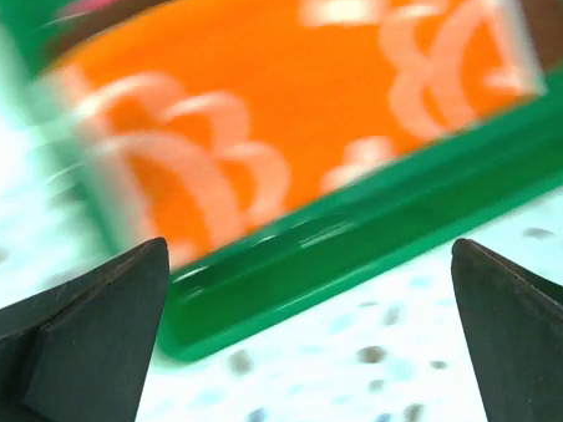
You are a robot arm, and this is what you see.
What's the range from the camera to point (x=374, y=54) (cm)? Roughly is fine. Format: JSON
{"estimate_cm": 27}
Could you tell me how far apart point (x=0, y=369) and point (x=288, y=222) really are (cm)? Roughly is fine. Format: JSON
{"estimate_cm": 26}
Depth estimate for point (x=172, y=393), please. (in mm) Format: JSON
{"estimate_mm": 344}
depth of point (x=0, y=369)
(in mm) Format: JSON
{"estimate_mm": 74}
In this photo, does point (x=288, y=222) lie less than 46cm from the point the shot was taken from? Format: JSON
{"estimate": true}
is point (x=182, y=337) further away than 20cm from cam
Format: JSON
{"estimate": true}
